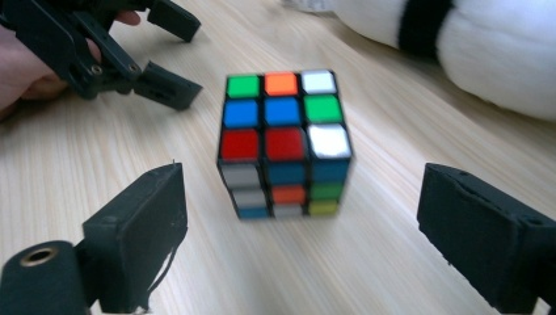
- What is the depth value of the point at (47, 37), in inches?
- approximately 5.9 inches
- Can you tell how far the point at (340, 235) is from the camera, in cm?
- approximately 15.3 centimetres
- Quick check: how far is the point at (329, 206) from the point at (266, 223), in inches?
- approximately 1.4 inches
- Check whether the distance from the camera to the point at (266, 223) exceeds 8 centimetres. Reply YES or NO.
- YES
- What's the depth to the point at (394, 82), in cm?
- approximately 21.9 centimetres
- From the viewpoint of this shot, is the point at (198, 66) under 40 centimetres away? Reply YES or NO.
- YES
